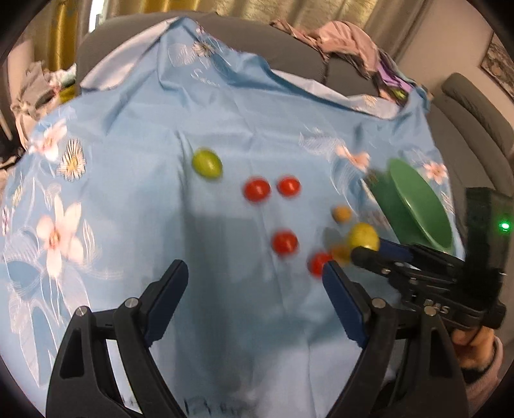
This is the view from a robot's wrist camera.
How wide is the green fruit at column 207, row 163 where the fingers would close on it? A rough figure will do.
4 cm

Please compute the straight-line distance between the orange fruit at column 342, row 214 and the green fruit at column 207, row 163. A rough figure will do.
19 cm

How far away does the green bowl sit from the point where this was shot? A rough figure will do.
33 cm

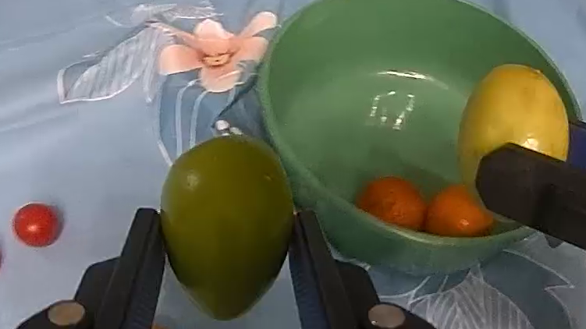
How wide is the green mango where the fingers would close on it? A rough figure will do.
3 cm

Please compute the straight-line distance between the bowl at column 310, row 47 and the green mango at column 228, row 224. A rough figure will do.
24 cm

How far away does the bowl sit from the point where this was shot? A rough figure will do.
33 cm

